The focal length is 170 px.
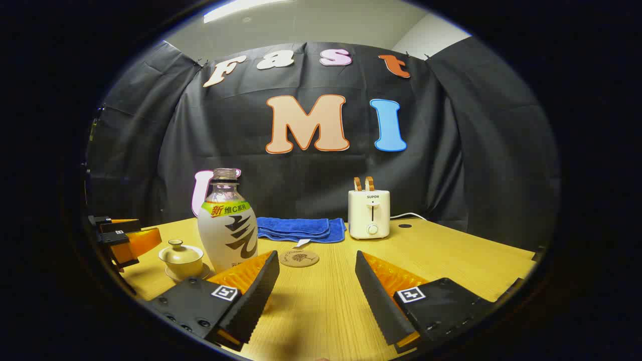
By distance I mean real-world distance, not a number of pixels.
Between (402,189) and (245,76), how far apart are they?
114.8cm

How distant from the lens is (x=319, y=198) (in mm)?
723

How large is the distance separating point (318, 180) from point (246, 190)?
1.163 feet

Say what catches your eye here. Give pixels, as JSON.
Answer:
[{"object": "table", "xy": [451, 261]}]

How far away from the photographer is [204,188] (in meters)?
0.659

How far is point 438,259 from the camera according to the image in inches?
10.18

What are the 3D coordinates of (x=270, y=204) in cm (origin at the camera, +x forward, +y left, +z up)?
(73.1, 24.6, -10.9)

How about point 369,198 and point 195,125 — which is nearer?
point 369,198

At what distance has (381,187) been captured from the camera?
698mm

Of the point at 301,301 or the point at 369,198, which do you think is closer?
the point at 301,301

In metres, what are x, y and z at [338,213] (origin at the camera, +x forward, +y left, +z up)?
(0.718, -0.076, -0.149)

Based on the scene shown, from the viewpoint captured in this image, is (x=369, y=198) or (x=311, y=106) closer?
(x=369, y=198)

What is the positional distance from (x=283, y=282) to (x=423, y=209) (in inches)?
29.01

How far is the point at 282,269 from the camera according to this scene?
0.941 feet

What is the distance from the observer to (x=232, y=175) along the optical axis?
0.476 feet

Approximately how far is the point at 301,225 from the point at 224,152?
57.1 centimetres

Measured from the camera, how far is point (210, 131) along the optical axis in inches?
27.24

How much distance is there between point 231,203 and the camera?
13.1 cm
